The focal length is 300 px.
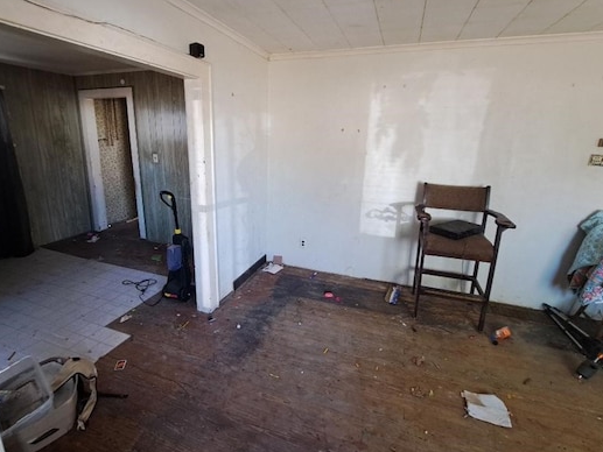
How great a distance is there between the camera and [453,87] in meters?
2.59

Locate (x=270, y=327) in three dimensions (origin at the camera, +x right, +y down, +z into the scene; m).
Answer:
(-0.26, 0.81, 2.46)

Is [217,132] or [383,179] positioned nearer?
[217,132]

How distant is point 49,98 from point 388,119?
4.33 metres

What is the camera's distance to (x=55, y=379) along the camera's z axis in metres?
1.58

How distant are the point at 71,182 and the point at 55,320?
266 cm

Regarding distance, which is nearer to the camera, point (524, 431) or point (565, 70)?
point (524, 431)

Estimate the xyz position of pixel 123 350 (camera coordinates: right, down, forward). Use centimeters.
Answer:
(-127, 87, 215)

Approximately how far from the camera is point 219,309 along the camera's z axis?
105 inches

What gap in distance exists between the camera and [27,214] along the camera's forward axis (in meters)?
3.66

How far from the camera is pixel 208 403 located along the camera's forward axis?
176 centimetres

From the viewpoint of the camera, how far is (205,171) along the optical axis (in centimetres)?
228

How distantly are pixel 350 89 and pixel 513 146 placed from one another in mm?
1488

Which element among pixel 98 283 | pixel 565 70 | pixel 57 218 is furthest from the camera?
pixel 57 218

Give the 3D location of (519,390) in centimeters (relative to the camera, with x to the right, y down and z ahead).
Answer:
(133, 100, 195)

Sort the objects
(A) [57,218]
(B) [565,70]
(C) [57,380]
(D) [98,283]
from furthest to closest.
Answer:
(A) [57,218]
(D) [98,283]
(B) [565,70]
(C) [57,380]

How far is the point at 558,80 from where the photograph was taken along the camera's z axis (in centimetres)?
237

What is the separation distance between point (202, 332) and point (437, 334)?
1.84m

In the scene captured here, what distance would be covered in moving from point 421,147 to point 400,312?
151 centimetres

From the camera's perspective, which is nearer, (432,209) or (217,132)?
(217,132)

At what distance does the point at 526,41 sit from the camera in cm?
234

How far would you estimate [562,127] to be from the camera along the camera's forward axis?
2431 mm

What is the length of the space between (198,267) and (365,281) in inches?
67.6
